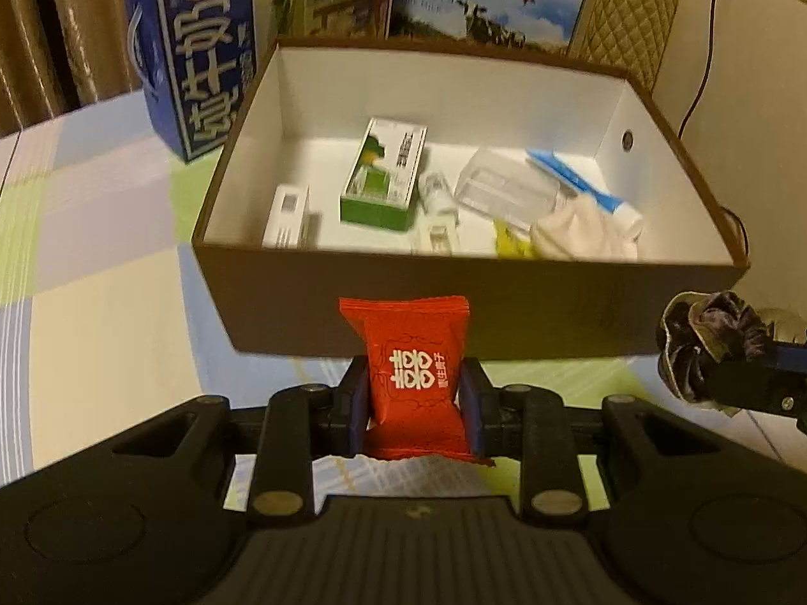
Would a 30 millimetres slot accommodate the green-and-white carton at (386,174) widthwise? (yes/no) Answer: No.
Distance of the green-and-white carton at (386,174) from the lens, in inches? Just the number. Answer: 15.7
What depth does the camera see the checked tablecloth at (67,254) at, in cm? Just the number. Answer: 34.1
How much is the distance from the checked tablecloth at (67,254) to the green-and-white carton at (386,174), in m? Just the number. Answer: 0.299
